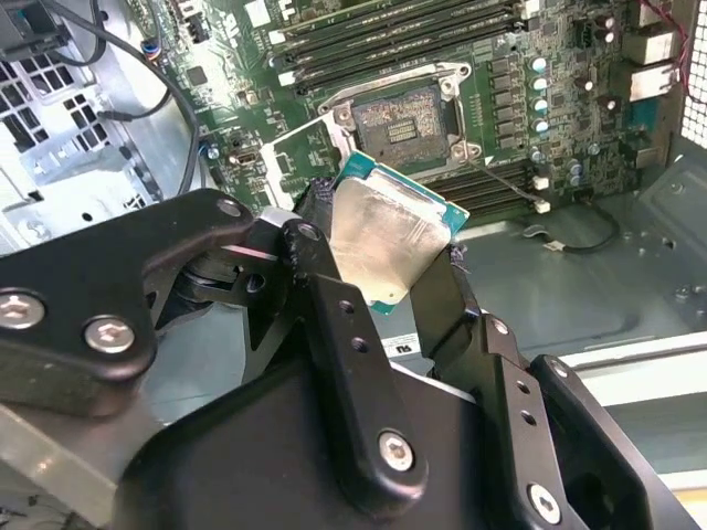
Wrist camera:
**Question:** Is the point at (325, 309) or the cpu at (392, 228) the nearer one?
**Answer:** point at (325, 309)

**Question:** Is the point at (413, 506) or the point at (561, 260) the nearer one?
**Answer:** point at (413, 506)

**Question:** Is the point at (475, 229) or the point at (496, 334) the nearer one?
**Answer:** point at (496, 334)

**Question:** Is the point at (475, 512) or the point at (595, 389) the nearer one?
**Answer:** point at (475, 512)

